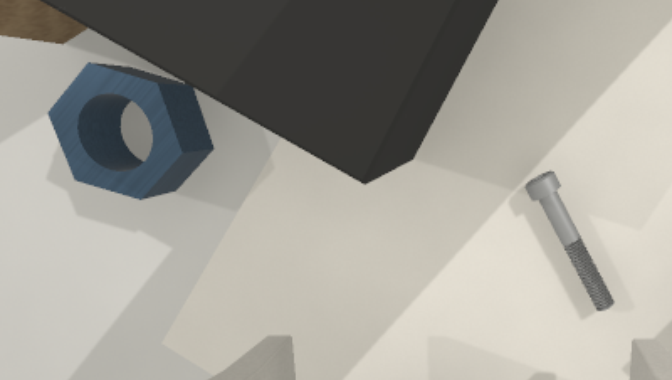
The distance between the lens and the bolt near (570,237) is 147 millimetres.
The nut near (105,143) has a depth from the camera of 184 millimetres.
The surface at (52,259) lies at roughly 206 millimetres from the camera.
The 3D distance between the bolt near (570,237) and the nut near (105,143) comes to 135 millimetres.
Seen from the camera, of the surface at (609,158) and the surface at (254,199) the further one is the surface at (254,199).
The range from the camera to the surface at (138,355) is 203 millimetres.
